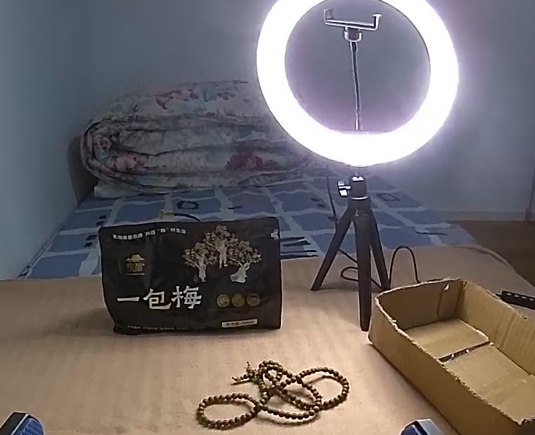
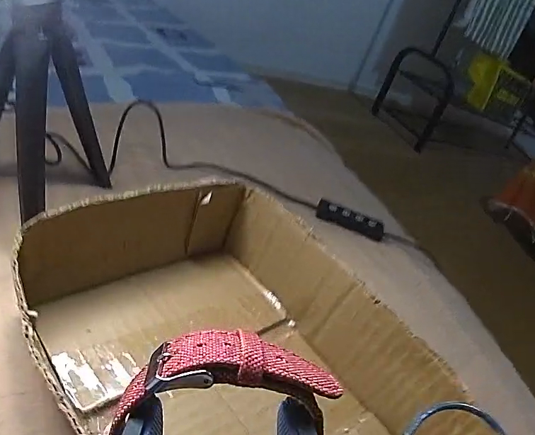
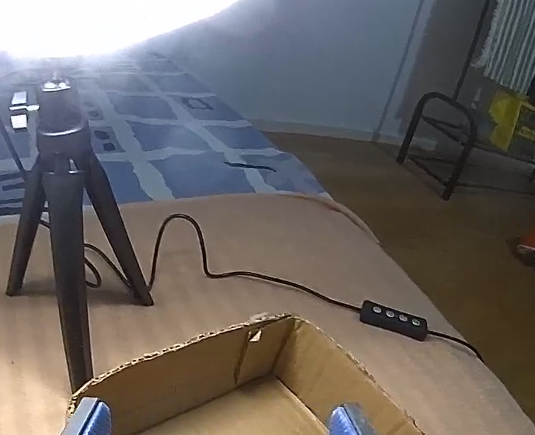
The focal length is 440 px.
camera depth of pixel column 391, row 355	36.4 cm
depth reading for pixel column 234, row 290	38.9 cm
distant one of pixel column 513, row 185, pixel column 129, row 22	pixel column 513, row 185
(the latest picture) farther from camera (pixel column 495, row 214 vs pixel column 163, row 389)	pixel column 495, row 214
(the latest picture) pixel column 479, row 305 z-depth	110.0 cm
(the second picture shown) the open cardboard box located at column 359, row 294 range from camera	25.4 cm
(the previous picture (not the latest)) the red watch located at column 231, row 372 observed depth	9.7 cm
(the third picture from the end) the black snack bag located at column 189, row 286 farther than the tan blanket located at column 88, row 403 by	13.9 cm
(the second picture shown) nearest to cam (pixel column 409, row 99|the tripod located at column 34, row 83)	the tripod located at column 34, row 83
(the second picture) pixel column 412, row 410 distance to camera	23.0 cm
